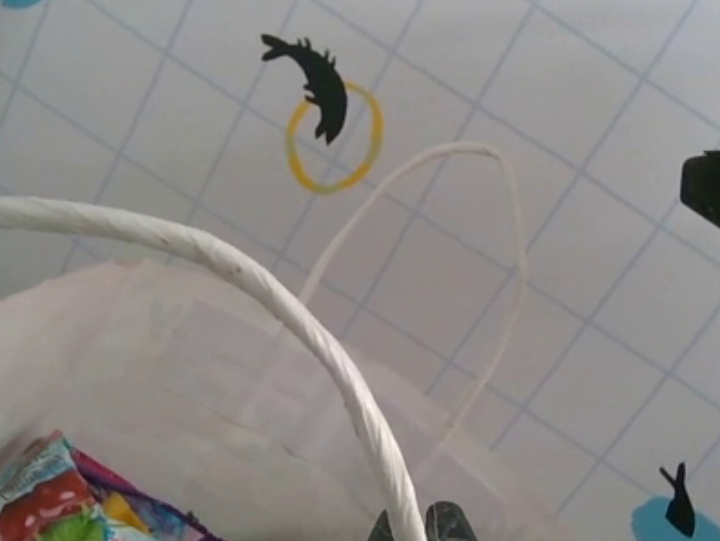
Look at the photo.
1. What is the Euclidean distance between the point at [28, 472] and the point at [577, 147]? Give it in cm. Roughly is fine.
38
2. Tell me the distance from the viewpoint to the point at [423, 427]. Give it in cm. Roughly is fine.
28
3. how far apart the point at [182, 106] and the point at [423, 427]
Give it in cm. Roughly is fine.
34
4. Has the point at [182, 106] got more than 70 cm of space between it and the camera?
nope
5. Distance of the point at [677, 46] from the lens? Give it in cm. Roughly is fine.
45
